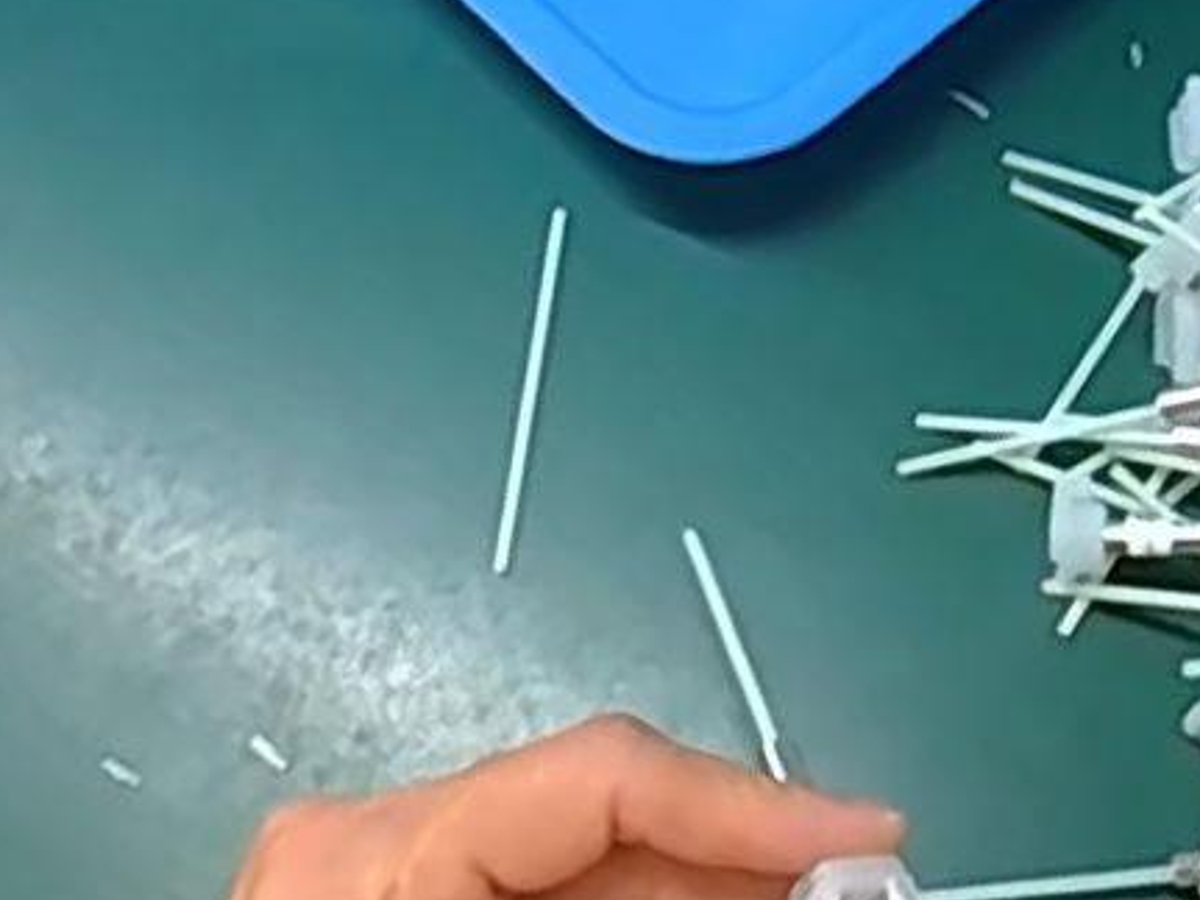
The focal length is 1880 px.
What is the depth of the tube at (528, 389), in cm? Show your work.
Opposite edges: (560, 205), (500, 576)
Real size ≈ 7.6 cm
Size in pixels = √((560 - 500)² + (576 - 205)²) = 376 px
Depth = focal length · real size / size in pixels = 1880 · 7.6 / 376 = 38.0 cm
